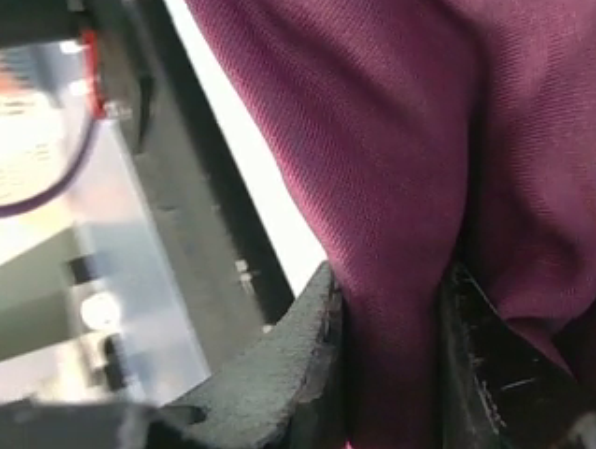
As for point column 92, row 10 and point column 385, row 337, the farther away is point column 92, row 10.
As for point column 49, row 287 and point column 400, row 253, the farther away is point column 49, row 287.
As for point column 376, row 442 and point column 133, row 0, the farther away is point column 133, row 0.
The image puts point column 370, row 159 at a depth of one hundred seven millimetres.
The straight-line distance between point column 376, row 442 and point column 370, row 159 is forty-seven millimetres.
